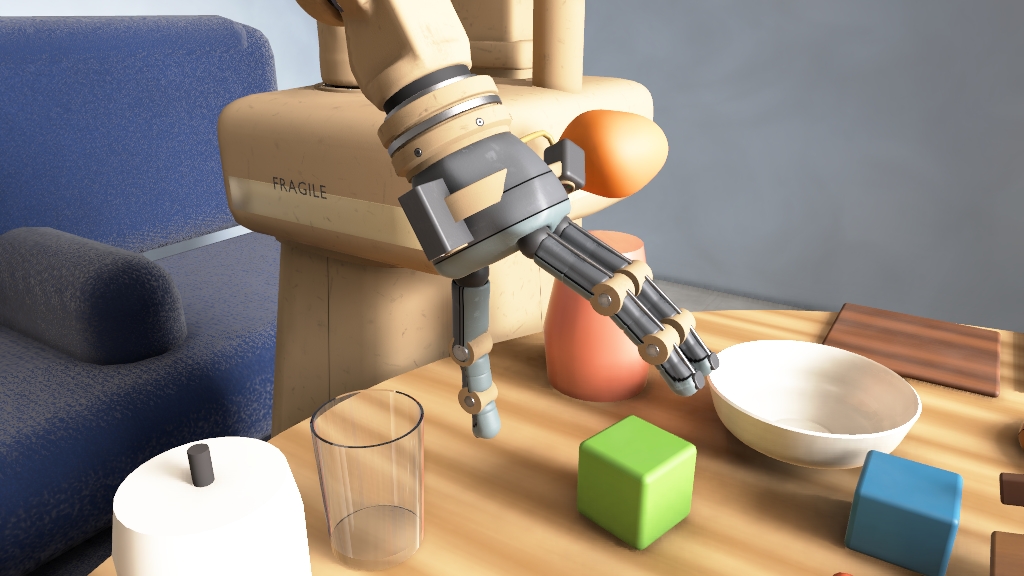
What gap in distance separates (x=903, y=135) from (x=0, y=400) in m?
2.65

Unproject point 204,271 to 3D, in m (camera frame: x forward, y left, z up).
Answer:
(1.988, 0.851, 0.046)

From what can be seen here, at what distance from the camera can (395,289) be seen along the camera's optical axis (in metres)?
0.69

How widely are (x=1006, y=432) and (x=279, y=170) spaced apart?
650mm

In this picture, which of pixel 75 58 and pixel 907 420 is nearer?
pixel 907 420

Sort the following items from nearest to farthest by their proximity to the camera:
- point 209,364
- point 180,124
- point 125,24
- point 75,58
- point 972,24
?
point 209,364 → point 75,58 → point 125,24 → point 180,124 → point 972,24

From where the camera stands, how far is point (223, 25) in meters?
2.21

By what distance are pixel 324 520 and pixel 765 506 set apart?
0.971ft

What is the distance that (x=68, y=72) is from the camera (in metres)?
1.84

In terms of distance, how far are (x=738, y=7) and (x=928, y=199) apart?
37.52 inches

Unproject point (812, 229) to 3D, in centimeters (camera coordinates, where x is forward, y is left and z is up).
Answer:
(271.8, -113.6, 22.1)

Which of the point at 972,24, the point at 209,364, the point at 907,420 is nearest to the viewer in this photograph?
the point at 907,420

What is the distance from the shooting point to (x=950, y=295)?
2.53 m

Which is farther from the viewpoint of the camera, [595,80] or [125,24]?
[125,24]

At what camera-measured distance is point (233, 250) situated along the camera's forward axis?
2.16m

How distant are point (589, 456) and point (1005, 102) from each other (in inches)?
97.34

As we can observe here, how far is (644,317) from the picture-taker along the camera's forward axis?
0.30m

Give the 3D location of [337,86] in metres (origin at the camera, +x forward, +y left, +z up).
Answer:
(0.691, 0.168, 0.194)

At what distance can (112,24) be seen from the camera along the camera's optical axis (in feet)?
6.37

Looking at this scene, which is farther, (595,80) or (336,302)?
(595,80)

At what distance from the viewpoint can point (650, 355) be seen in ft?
0.98

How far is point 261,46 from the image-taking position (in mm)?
2321

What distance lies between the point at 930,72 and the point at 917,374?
2.14 metres
